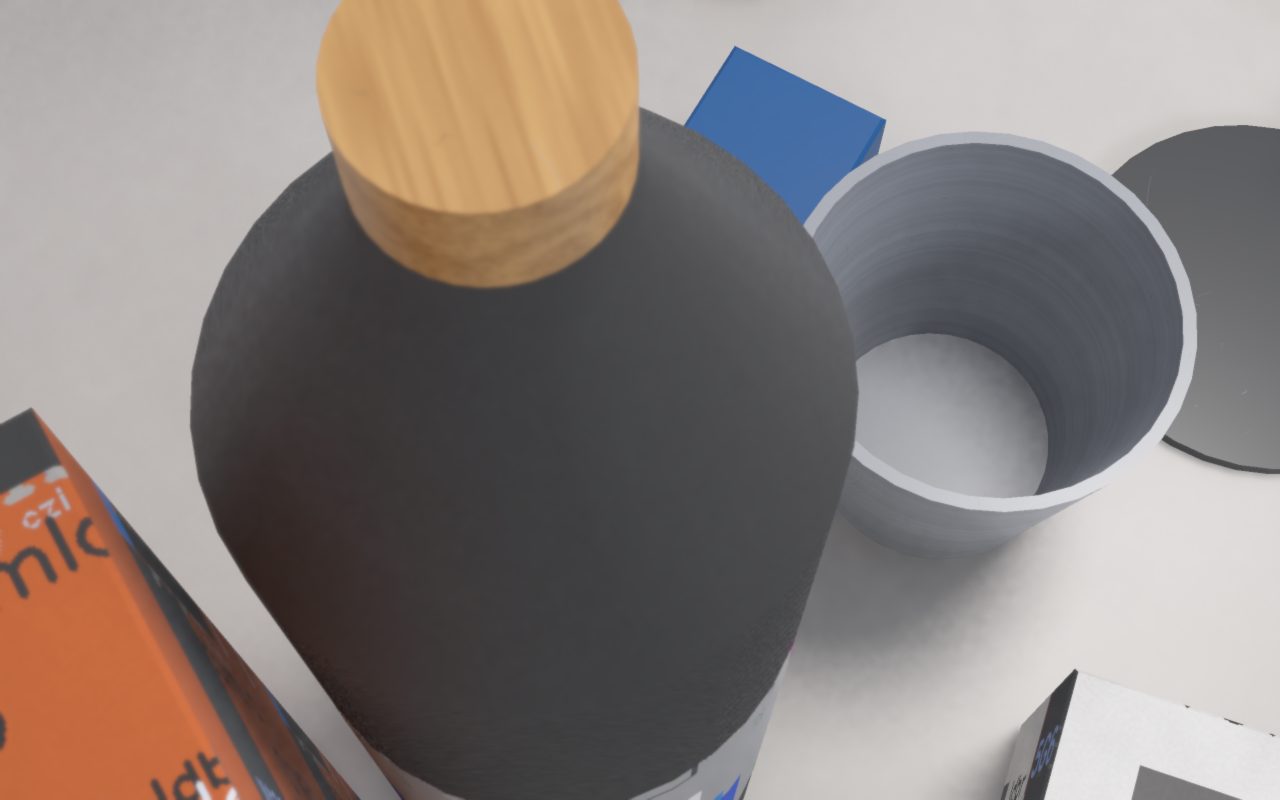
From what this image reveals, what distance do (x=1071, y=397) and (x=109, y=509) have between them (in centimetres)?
30.3

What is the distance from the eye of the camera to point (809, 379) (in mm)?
233

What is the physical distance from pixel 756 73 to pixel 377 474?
0.959 feet

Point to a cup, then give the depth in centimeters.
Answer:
(998, 336), 49.1 centimeters

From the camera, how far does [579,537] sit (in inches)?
8.41

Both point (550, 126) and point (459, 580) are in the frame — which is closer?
point (550, 126)

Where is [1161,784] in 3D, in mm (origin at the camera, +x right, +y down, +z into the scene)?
(110, 81, 397)

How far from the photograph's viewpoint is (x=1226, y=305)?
1.647ft

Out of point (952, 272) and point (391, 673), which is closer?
point (391, 673)

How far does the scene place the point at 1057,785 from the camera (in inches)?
15.64

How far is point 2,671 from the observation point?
0.192m

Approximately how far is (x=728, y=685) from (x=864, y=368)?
24.3 cm

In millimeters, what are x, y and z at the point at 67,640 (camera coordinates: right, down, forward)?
(-59, 25, 193)

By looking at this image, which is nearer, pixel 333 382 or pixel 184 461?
pixel 333 382

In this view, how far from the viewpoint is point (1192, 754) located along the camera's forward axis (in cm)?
40.0

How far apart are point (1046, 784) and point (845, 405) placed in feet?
0.604

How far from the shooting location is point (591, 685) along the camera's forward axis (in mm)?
230

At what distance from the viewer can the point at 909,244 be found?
46.2 centimetres
